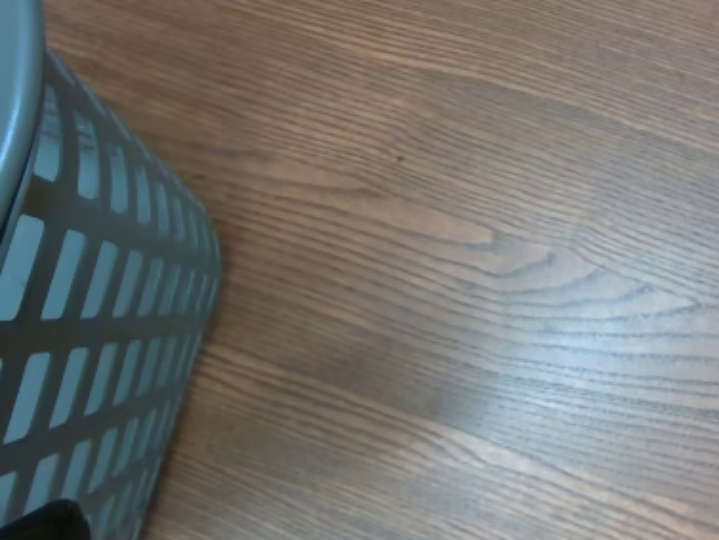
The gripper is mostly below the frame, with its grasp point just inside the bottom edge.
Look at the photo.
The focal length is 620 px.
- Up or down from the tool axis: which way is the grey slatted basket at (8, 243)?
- Up.
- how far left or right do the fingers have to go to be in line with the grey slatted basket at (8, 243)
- Left: 8.9 cm.
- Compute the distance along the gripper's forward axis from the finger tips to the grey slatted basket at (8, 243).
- About 6.1 cm.
